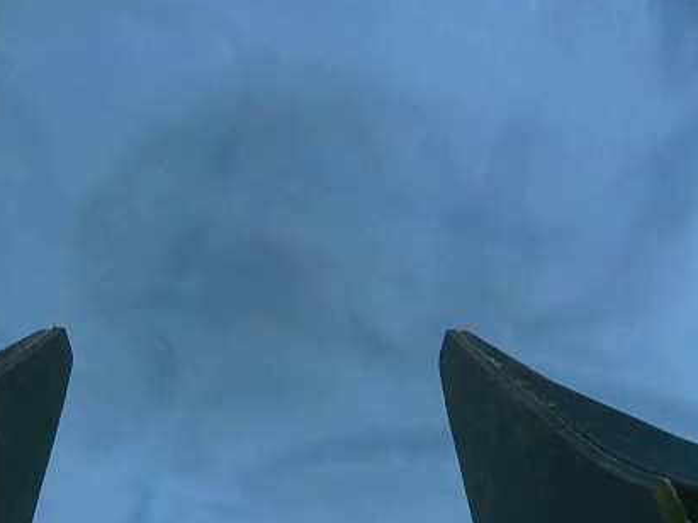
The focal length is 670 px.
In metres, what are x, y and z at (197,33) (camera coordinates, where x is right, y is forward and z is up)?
(-0.044, 0.190, 0.066)

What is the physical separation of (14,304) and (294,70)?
0.381 feet

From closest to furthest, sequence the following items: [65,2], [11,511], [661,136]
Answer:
[11,511] → [65,2] → [661,136]

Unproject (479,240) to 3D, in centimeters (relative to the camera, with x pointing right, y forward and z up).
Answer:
(4.0, 21.1, 0.7)

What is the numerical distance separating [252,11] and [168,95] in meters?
0.04

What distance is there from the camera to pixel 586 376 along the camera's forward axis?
0.738 feet

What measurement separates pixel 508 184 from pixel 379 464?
0.335ft

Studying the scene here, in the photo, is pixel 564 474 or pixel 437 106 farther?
pixel 437 106

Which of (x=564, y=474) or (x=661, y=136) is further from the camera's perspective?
(x=661, y=136)

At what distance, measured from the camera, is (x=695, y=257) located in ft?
0.71

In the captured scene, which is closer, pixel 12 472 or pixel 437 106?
pixel 12 472

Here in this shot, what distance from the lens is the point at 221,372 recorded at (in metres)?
0.22

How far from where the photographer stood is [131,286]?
0.21 m

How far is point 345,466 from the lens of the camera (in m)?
0.23

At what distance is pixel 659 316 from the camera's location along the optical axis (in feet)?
0.73

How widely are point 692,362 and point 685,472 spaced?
0.17 metres

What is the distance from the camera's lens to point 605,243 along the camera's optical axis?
0.21 metres

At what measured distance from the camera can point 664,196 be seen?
212mm

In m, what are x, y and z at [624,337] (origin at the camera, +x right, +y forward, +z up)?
(0.088, 0.222, -0.024)

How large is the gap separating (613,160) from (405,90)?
67mm

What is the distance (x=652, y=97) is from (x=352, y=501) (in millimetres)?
161

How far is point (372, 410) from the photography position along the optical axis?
0.731 feet

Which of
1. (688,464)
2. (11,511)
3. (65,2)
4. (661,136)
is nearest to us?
(688,464)
